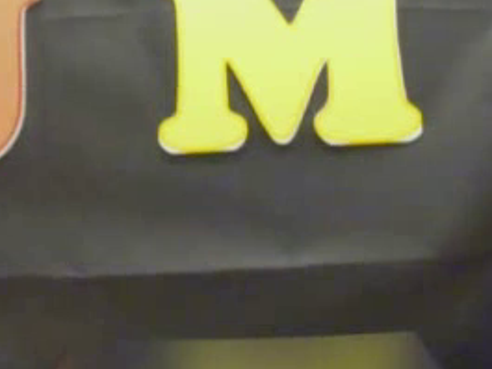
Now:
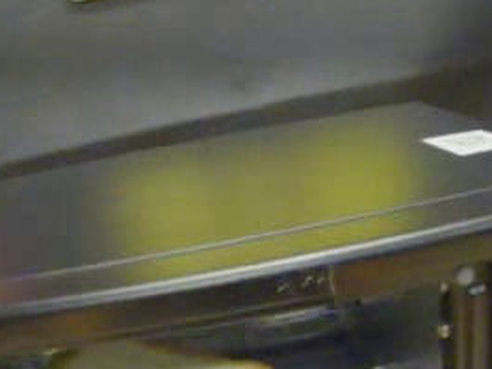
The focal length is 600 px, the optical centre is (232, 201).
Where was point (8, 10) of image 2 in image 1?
[110, 145]
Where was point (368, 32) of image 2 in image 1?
[398, 214]
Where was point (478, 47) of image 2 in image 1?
[484, 238]
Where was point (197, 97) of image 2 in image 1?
[253, 249]
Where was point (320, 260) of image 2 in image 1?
out of view
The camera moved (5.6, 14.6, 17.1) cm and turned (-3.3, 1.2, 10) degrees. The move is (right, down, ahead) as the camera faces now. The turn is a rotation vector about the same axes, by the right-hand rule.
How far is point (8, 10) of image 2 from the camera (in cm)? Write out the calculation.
In image 1: (110, 145)
Lens distortion: too large to triangulate
Estimated depth ≈ 58.4 cm
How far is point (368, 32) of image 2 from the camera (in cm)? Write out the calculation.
In image 1: (398, 214)
Lens distortion: too large to triangulate
Estimated depth ≈ 60.7 cm
